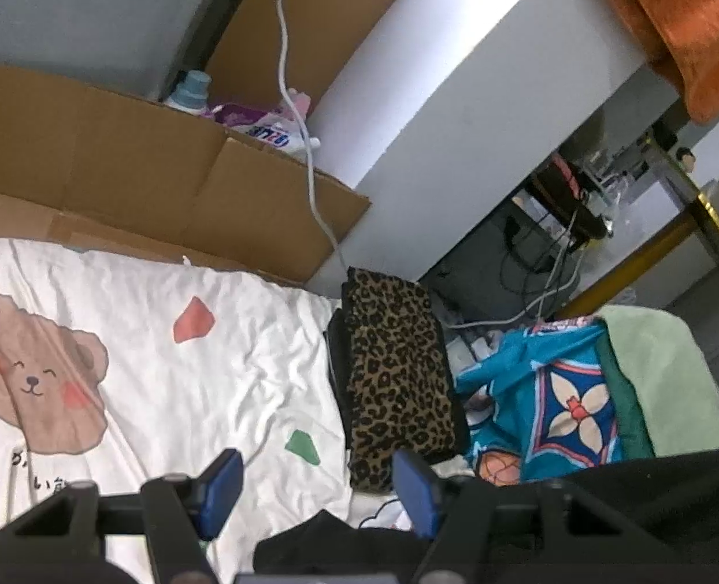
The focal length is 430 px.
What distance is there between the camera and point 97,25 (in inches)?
19.06

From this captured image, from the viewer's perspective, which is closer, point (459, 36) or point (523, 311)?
point (459, 36)

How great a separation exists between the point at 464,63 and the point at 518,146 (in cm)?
17.6

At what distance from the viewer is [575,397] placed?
54.5 cm

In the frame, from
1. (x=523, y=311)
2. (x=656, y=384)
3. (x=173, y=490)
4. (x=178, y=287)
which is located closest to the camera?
(x=173, y=490)

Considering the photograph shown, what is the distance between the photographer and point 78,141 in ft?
1.709

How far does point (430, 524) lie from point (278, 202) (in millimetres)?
641

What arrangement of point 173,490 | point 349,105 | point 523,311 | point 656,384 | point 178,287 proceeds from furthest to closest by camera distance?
point 523,311 → point 349,105 → point 178,287 → point 656,384 → point 173,490

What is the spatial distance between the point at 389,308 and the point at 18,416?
1.822ft

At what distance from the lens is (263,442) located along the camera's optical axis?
0.504 metres

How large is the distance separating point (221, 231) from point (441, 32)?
1.641ft

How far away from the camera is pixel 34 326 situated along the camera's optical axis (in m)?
0.404

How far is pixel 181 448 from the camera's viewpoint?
0.433 m

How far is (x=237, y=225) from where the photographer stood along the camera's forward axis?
69.2 cm

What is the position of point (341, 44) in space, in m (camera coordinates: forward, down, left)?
(0.796, -0.524, 0.023)

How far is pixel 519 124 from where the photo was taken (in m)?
0.630

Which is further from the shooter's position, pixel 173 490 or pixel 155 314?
pixel 155 314

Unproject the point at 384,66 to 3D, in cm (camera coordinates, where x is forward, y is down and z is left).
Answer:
(71.2, -41.6, -5.4)

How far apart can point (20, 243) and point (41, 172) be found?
0.141 meters

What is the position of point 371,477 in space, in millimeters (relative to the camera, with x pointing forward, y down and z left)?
(532, 244, -20)

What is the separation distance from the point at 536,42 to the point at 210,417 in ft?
2.289

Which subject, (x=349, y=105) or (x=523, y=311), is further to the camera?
(x=523, y=311)

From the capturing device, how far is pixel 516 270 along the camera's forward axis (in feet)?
3.323
